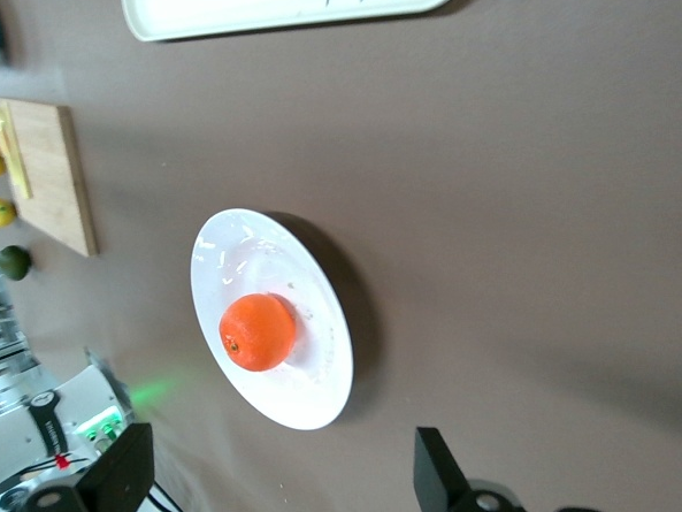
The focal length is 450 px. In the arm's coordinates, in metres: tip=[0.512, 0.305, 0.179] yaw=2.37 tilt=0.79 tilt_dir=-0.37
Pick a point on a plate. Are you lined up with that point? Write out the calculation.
Plate: pixel (320, 382)
Spot straight below the gripper: (493, 281)
Gap right in the image ≈ -0.137 m
Gap up in the image ≈ -0.136 m
Image right, in the arm's axes = (cos(yaw), sin(yaw)) = (cos(2.37), sin(2.37)) = (-0.717, 0.697)
Image up, in the arm's axes = (-sin(yaw), cos(yaw)) = (-0.697, -0.717)
Move = gap right · image right + gap up · image up = -0.137 · (-0.717, 0.697) + (-0.136) · (-0.697, -0.717) = (0.193, 0.002) m
New position = tip + move = (0.512, 0.305) + (0.193, 0.002) = (0.705, 0.307) m
Length of the move = √(0.193² + 0.002²) = 0.193 m
Lined up (within 0.02 m)? 0.193 ≥ 0.02, so no
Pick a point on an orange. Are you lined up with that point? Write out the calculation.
Orange: pixel (257, 331)
Spot straight below the gripper: (493, 281)
Gap right in the image ≈ -0.183 m
Gap up in the image ≈ -0.084 m
Image right, in the arm's axes = (cos(yaw), sin(yaw)) = (cos(2.37), sin(2.37)) = (-0.717, 0.697)
Image up, in the arm's axes = (-sin(yaw), cos(yaw)) = (-0.697, -0.717)
Move = gap right · image right + gap up · image up = -0.183 · (-0.717, 0.697) + (-0.084) · (-0.697, -0.717) = (0.190, -0.067) m
New position = tip + move = (0.512, 0.305) + (0.190, -0.067) = (0.702, 0.238) m
Length of the move = √(0.190² + (-0.067)²) = 0.201 m
Lined up (within 0.02 m)? 0.201 ≥ 0.02, so no
